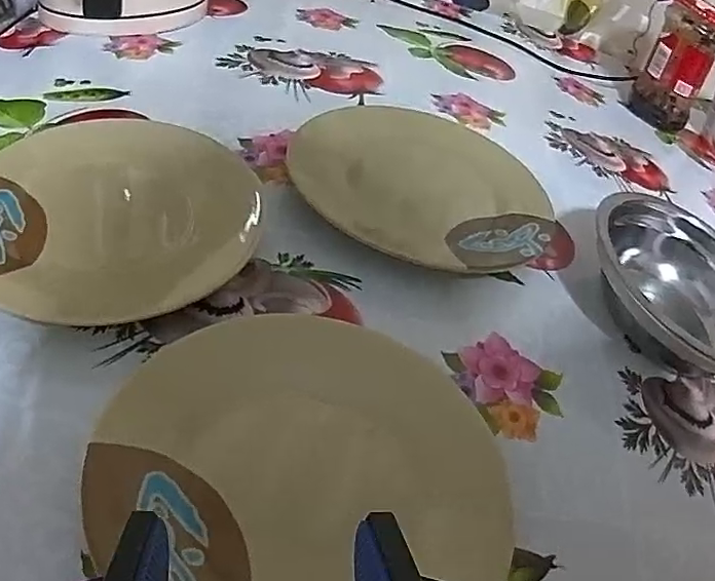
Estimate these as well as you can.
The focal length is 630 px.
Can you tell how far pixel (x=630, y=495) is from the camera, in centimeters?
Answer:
approx. 24.7 centimeters
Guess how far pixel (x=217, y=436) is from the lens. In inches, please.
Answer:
approx. 8.5 inches
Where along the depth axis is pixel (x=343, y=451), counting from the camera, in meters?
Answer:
approx. 0.226 meters
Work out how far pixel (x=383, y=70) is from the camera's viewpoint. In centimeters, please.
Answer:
approx. 47.4 centimeters
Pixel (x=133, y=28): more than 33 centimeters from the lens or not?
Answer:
yes
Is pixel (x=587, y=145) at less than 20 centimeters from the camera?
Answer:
no
